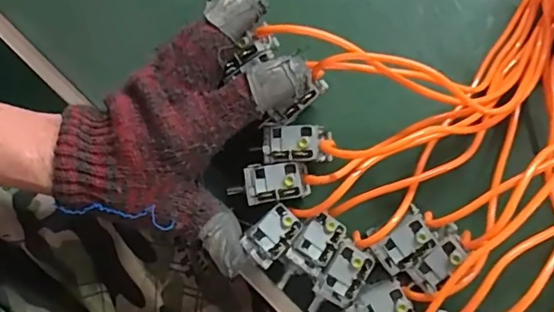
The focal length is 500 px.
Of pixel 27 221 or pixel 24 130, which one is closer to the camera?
pixel 24 130

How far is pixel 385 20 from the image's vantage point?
0.390 meters

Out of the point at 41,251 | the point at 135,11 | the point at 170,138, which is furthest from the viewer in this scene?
the point at 135,11

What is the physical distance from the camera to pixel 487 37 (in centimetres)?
39.3

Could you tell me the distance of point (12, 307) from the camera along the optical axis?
0.373 meters

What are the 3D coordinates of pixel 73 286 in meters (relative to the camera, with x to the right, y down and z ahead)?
(-0.151, 0.096, 0.377)

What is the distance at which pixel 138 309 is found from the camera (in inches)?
16.22

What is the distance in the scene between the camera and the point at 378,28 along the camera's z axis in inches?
15.36

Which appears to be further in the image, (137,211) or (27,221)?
(27,221)

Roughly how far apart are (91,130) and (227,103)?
93 millimetres

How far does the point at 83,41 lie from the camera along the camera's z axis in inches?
22.22

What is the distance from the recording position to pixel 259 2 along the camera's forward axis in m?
0.321

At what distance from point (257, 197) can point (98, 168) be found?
10.2cm

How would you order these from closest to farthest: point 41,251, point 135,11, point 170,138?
point 170,138 < point 41,251 < point 135,11

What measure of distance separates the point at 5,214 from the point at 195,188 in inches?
6.81

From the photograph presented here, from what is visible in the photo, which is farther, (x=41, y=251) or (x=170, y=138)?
(x=41, y=251)

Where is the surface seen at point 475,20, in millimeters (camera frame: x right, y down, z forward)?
(155, -106, 392)

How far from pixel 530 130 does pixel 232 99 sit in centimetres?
22.9

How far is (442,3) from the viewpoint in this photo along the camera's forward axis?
0.391 m

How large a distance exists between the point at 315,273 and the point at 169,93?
0.147 metres

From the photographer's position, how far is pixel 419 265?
1.048 feet

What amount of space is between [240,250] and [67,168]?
118 millimetres

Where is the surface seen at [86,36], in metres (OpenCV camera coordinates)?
(-0.215, -0.135, 0.562)
